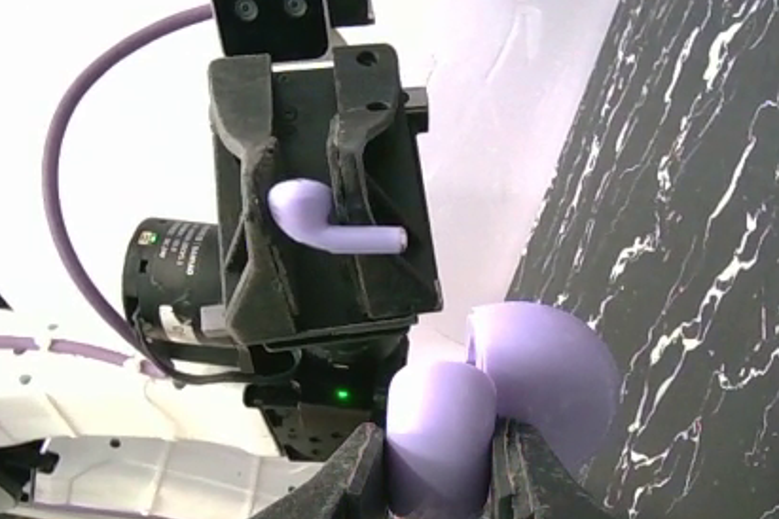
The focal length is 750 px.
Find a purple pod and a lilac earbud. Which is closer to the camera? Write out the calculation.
Purple pod: at (442, 400), depth ~ 12.9 cm
Lilac earbud: at (300, 201), depth ~ 16.4 cm
Depths: 12.9 < 16.4
Closer to the camera: purple pod
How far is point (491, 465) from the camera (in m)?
0.14
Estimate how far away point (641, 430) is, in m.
0.44
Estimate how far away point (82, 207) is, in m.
0.73
